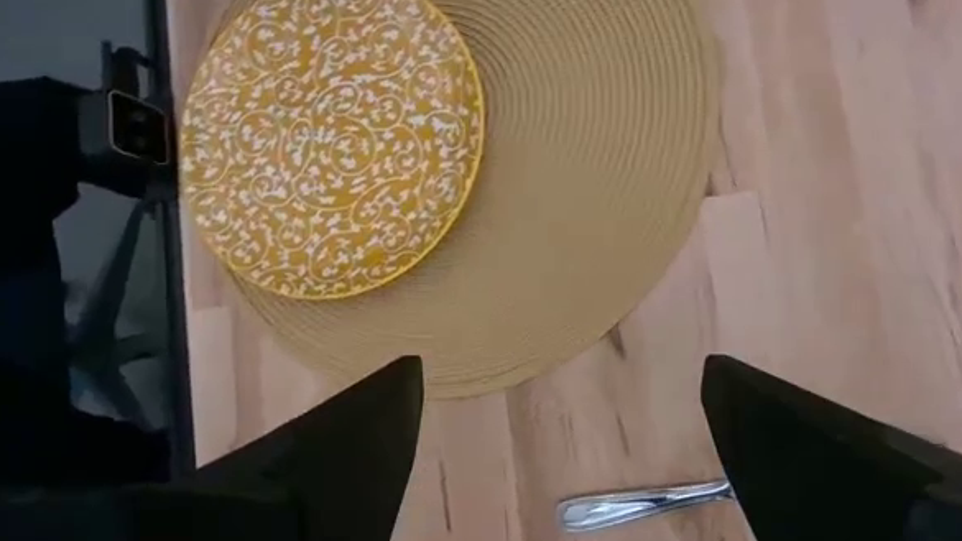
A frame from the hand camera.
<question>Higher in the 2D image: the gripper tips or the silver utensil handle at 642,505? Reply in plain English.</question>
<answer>The gripper tips are higher in the 2D image.</answer>
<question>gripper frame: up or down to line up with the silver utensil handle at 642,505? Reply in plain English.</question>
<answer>In the tool frame, the vertical direction toward the silver utensil handle at 642,505 is down.</answer>
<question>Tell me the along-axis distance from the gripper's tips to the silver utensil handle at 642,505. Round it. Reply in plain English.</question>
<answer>In the gripper's forward direction, the gap from the tips to the silver utensil handle at 642,505 measures 15 cm.</answer>
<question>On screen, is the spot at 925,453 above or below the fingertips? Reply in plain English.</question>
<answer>In the picture, the spot at 925,453 is below the fingertips.</answer>
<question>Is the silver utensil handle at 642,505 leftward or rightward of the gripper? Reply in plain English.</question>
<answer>Relative to my fingers, the silver utensil handle at 642,505 is on my right.</answer>
